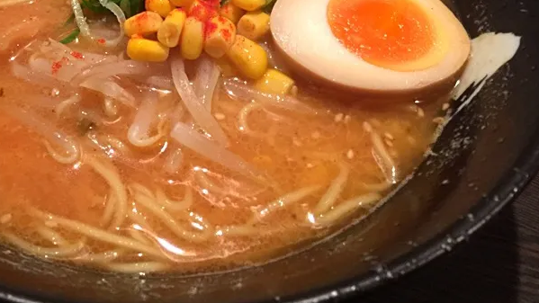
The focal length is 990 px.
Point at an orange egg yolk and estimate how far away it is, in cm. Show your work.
Location: (381, 27)
Opposite edges: (328, 4), (433, 48)
Span in the image = sqrt((433 - 328)^2 + (48 - 4)^2) = 114 px
Physical span: about 3.0 cm
Depth = focal length * physical span / span in the image = 990 * 3.0 / 114 = 26.1 cm
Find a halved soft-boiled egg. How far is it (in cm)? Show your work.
Location: (369, 33)
Opposite edges: (272, 13), (470, 51)
Span in the image = sqrt((470 - 272)^2 + (51 - 13)^2) = 202 px
Physical span: about 5.3 cm
Depth = focal length * physical span / span in the image = 990 * 5.3 / 202 = 26.0 cm
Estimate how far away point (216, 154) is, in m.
0.252
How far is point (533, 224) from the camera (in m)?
0.251
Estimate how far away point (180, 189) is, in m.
0.248
